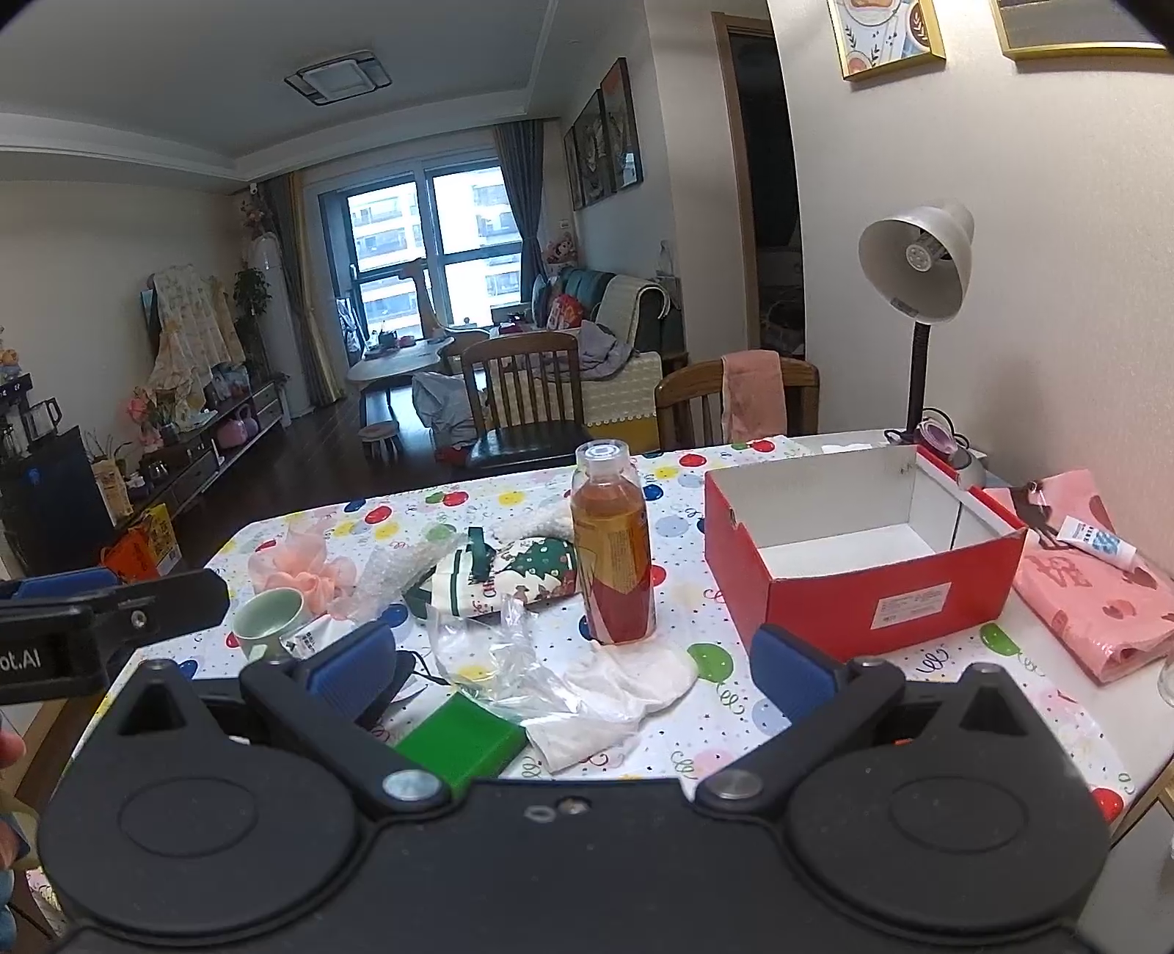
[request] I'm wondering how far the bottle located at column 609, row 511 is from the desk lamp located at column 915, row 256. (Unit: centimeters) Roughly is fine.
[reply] About 45 centimeters, straight-line.
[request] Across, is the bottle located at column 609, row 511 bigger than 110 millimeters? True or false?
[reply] false
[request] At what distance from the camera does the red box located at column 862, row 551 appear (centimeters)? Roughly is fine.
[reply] Around 55 centimeters.
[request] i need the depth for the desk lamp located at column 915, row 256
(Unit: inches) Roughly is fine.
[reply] The depth is 19 inches.
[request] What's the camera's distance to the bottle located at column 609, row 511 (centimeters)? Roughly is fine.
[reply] Somewhere near 43 centimeters.
